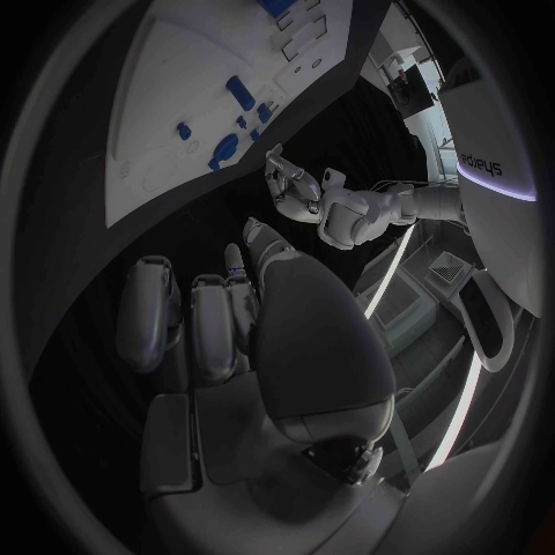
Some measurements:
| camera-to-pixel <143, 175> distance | 15 cm |
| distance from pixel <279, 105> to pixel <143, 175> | 30 cm |
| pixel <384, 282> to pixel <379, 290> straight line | 11 cm |
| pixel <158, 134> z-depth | 11 cm |
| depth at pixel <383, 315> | 190 cm |
